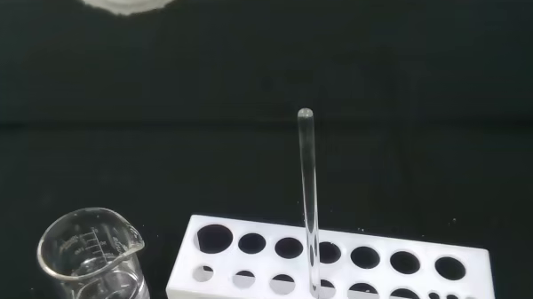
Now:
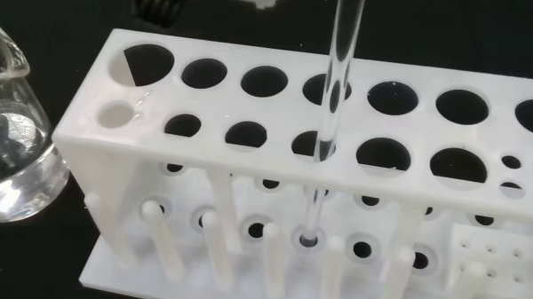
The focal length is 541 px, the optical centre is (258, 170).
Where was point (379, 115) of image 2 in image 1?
[358, 269]
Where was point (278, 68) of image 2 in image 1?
[296, 239]
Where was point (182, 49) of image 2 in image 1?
[236, 227]
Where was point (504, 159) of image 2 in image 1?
[430, 294]
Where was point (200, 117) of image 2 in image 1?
[253, 273]
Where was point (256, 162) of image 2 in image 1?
out of view
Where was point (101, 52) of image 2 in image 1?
[187, 231]
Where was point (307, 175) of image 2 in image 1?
out of view
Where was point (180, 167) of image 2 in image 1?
hidden
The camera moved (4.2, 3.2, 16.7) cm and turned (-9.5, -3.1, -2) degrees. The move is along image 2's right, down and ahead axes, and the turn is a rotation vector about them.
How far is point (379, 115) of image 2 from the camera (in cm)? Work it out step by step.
Match in image 1: (358, 269)
Lens distortion: small
Without the rotation = (358, 269) rotated by (9.5, 3.1, 2) degrees = (385, 183)
Parallax in y = 183 - 115 = 68 px
Pixels from centre = 183 - 170 = 13 px
Depth = (focal length × move down - pixels from centre × move ahead) / parallax = (541 × 3.2 - 13 × 16.7) / 68 = (1731.2 - 217.1) / 68 = 1514.1 / 68 = 22.3 cm
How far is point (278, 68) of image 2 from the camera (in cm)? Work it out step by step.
Match in image 1: (296, 239)
Lens distortion: small
Without the rotation = (296, 239) rotated by (9.5, 3.1, 2) degrees = (324, 151)
Parallax in y = 151 - 68 = 83 px
Pixels from centre = 151 - 170 = -19 px
Depth = (focal length × move down - pixels from centre × move ahead) / parallax = (541 × 3.2 - (-19) × 16.7) / 83 = (1731.2 - (-317.3)) / 83 = 2048.5 / 83 = 24.7 cm
